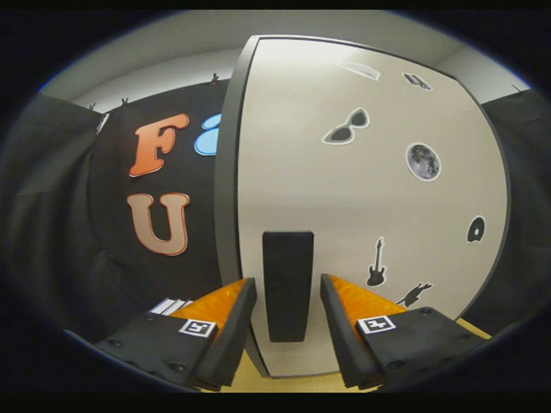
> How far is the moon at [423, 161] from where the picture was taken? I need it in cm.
16.6cm
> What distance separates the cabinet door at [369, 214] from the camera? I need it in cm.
16.9cm
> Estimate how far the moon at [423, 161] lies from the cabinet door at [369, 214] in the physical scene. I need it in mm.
91mm
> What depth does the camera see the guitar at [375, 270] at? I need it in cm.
17.3cm
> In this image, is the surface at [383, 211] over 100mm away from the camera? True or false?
true
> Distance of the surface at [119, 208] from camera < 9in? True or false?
false
